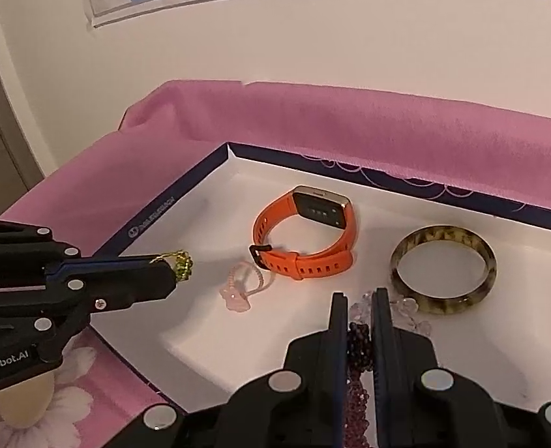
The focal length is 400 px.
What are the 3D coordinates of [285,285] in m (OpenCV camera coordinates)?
(0.006, 0.038, 0.241)

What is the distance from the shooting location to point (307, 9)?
318mm

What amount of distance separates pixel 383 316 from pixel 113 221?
1.013 ft

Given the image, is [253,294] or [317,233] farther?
[317,233]

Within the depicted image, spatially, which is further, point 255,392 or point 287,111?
point 287,111

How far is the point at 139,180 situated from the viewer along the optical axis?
1.308 feet

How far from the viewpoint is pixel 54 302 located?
0.137 meters

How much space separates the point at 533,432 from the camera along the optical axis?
0.056 meters

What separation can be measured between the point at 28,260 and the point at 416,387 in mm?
175

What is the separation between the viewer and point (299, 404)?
0.073 meters

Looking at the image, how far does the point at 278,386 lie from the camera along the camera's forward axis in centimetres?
7.4

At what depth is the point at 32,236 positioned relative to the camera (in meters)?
0.178

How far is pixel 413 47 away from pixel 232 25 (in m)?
0.200

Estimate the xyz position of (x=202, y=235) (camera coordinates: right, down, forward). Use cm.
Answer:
(-5.5, 0.9, 29.7)

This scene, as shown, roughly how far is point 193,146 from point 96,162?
0.141m

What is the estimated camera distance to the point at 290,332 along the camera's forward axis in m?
0.216

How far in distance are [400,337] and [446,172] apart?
24.0 centimetres

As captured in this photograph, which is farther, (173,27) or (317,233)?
(173,27)

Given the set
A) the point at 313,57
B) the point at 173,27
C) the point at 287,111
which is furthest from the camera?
the point at 173,27

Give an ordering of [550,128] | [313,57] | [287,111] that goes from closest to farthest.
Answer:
[550,128]
[313,57]
[287,111]

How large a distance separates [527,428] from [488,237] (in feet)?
0.600

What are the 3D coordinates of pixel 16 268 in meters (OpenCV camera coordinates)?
(-0.127, 0.022, 0.164)

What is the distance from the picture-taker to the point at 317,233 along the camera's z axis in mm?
266
